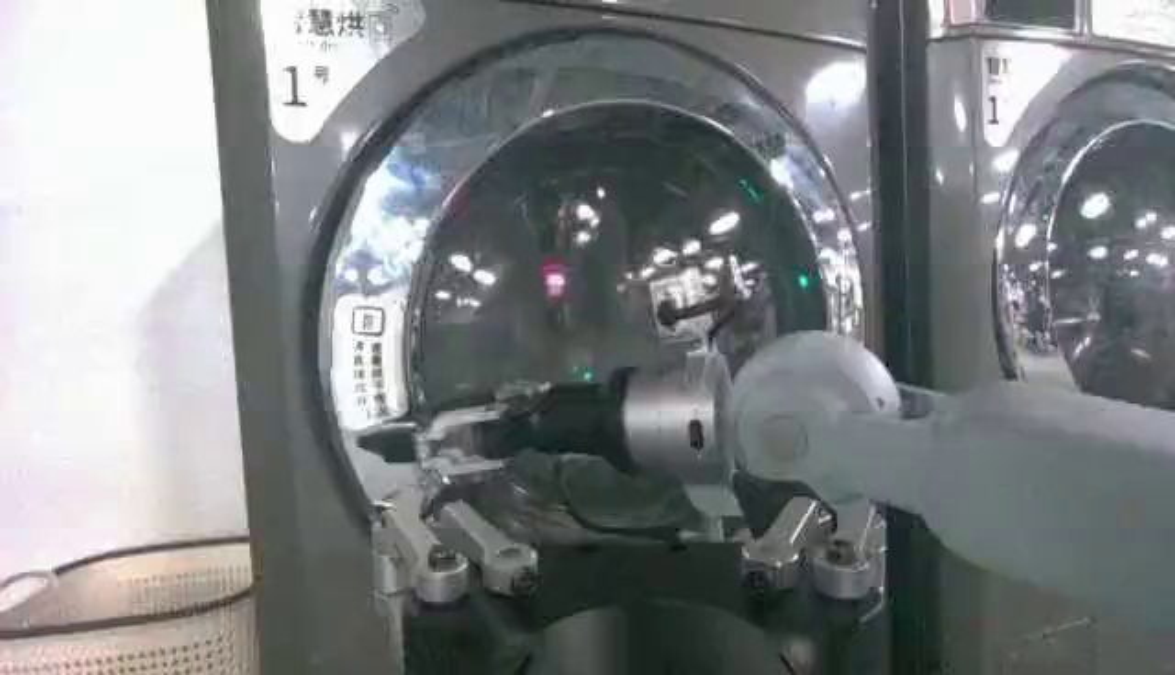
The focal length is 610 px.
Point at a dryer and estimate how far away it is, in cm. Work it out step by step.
Pixel: (557, 165)
Endpoints: (239, 337), (876, 318)
Apparent size = √((876 - 239)² + (337 - 318)²) = 637 px
Actual size ≈ 63.8 cm
Distance = focal length · actual size / apparent size = 610 · 63.8 / 637 = 61.1 cm
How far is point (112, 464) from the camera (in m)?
1.130
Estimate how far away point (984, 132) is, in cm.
68.0
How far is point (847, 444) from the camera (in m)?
0.311
